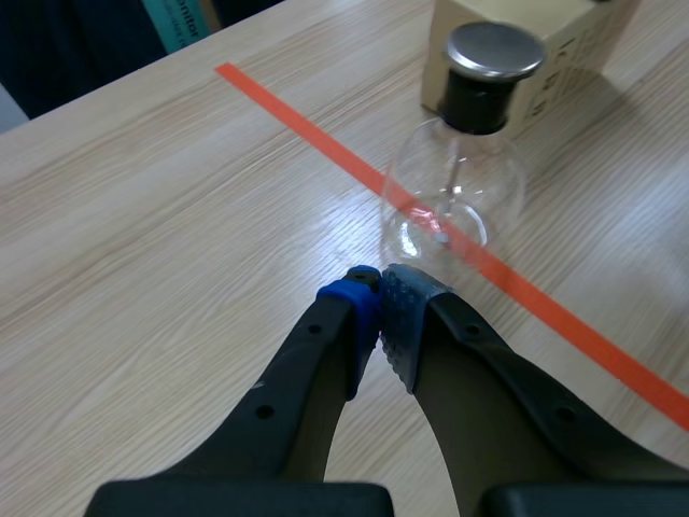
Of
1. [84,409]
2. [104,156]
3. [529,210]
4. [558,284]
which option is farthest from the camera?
[104,156]

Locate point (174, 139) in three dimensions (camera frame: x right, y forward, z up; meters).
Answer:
(-0.164, 0.399, 0.121)

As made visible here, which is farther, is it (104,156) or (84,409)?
(104,156)

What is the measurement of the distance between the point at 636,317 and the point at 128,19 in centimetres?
58.4

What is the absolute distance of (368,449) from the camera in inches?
9.94

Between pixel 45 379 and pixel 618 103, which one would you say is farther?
pixel 618 103

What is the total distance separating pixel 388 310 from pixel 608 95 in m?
0.436

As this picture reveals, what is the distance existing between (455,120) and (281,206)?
0.557ft

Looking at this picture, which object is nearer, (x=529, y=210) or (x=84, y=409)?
(x=84, y=409)

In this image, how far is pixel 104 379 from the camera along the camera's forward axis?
0.281 meters

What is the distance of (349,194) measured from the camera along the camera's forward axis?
0.357m

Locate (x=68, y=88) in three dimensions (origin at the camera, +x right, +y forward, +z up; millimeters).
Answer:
(-333, 498, 213)

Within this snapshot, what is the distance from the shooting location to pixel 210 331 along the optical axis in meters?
0.296

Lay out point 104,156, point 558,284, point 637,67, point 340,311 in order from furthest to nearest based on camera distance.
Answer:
point 637,67, point 104,156, point 558,284, point 340,311

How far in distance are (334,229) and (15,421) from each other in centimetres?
24.9

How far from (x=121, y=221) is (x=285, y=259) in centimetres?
14.7

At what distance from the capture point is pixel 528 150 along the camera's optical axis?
380mm

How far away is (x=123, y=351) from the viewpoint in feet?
0.953

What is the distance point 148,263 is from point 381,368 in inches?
7.74

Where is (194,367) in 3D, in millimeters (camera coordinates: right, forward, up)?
(-103, 282, -67)

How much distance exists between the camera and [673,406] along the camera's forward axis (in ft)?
0.853

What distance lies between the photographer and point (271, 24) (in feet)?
1.640

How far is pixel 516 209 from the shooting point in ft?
0.896
